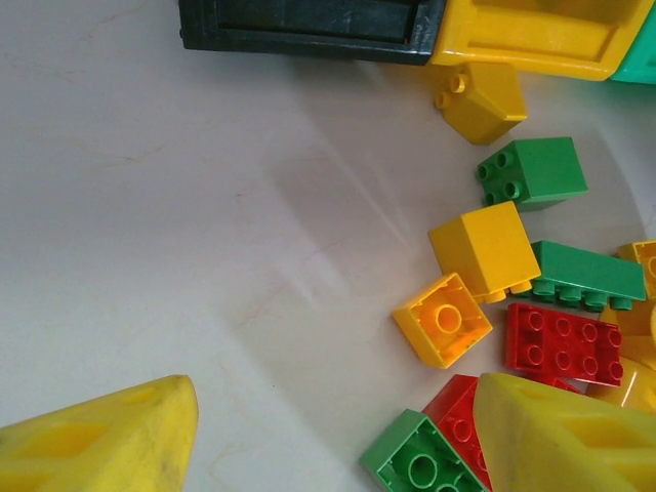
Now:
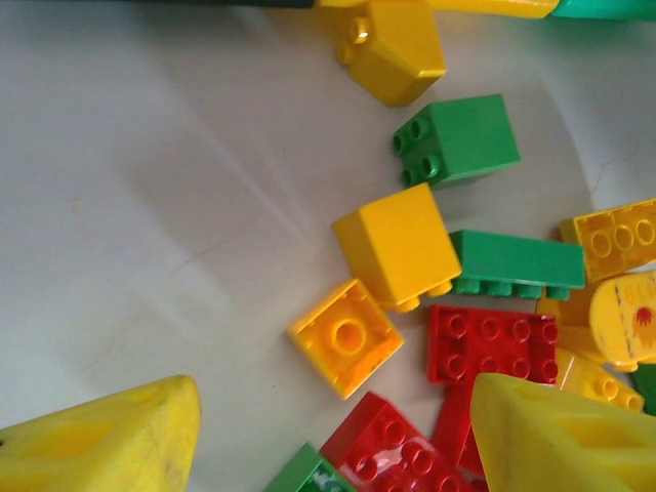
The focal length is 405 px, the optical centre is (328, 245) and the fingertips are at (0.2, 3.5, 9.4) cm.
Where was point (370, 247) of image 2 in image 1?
[468, 246]
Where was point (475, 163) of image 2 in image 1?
[551, 189]
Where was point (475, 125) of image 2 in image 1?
[551, 159]
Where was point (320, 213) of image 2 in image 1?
[419, 223]
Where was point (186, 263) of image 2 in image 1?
[315, 253]
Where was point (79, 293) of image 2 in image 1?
[236, 267]
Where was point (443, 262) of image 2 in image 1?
[526, 264]
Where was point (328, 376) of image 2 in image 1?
[432, 348]
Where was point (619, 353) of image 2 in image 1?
out of view
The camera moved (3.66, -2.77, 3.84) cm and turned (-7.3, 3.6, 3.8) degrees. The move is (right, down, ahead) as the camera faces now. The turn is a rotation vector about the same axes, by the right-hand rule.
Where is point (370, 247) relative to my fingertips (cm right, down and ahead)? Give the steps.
Match in image 1: (468, 246)
Lens distortion: small
With the camera's turn undone = (468, 246) rotated by (7.3, -3.6, -3.8) degrees = (439, 186)
Disparity in x = 439 − 370 = 69 px
Pixels from centre = 439 − 328 = 111 px
Depth = (focal length × move right − pixels from centre × move ahead) ÷ disparity = (405 × 3.66 − 111 × 3.84) ÷ 69 = (1482.3 − 426.24) ÷ 69 = 1056.06 ÷ 69 = 15.3 cm
Right of the camera = (x − centre x) × depth ÷ focal length = (370 − 328) × 15.3 ÷ 405 = 1.6 cm
Down from the camera = (y − centre y) × depth ÷ focal length = (247 − 245) × 15.3 ÷ 405 = 0.1 cm
Offset = (right, down, depth) − fingertips = (1.6, 0.1, 15.3) − (0.2, 3.5, 9.4) = (1.4, -3.4, 5.9) cm
Would closing now pinch that exact spot? no
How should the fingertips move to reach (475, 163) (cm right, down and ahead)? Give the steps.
Match in image 1: (551, 189)
Lens distortion: small
With the camera's turn undone = (551, 189) rotated by (7.3, -3.6, -3.8) degrees = (519, 124)
Disparity in x = 519 − 475 = 44 px
Pixels from centre = 519 − 328 = 191 px
Depth = (focal length × move right − pixels from centre × move ahead) ÷ disparity = (405 × 3.66 − 191 × 3.84) ÷ 44 = (1482.3 − 733.44) ÷ 44 = 748.86 ÷ 44 = 17.0 cm
Right of the camera = (x − centre x) × depth ÷ focal length = (475 − 328) × 17.0 ÷ 405 = 6.2 cm
Down from the camera = (y − centre y) × depth ÷ focal length = (163 − 245) × 17.0 ÷ 405 = -3.4 cm
Offset = (right, down, depth) − fingertips = (6.2, -3.4, 17.0) − (0.2, 3.5, 9.4) = (6.0, -6.9, 7.6) cm
Would closing now pinch that exact spot? no
